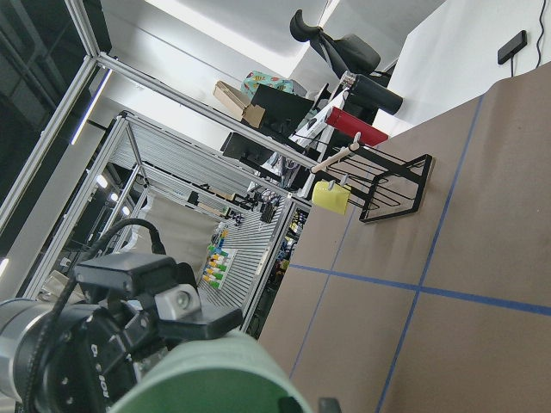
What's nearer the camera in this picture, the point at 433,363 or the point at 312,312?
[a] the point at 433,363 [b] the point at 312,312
[a]
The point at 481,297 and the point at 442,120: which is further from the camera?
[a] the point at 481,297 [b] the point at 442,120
[b]
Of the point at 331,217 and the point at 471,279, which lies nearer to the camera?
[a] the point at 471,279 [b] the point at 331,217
[a]
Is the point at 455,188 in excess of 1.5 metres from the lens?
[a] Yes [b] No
[b]
